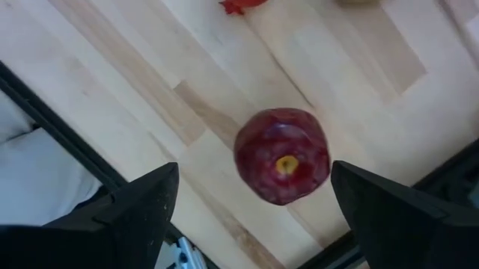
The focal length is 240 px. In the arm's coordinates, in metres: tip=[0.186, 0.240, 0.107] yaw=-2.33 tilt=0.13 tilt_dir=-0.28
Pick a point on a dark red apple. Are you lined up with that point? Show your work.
Dark red apple: at (282, 155)
Going straight down, the gripper lands at: (259, 145)
Error right in the image ~ 0.014 m
Error up in the image ~ -0.006 m
Image right, in the arm's axes = (cos(yaw), sin(yaw)) = (cos(-2.33), sin(-2.33)) = (-0.688, -0.725)
Image up, in the arm's axes = (-sin(yaw), cos(yaw)) = (0.725, -0.688)
Move = error right * image right + error up * image up = 0.014 * (-0.688, -0.725) + (-0.006) * (0.725, -0.688) = (-0.014, -0.006) m
Target = tip + move = (0.186, 0.240) + (-0.014, -0.006) = (0.172, 0.234) m
Length of the move = sqrt((-0.014)**2 + (-0.006)**2) = 0.015 m
Lined up (within 0.02 m)? 0.015 < 0.02, so yes
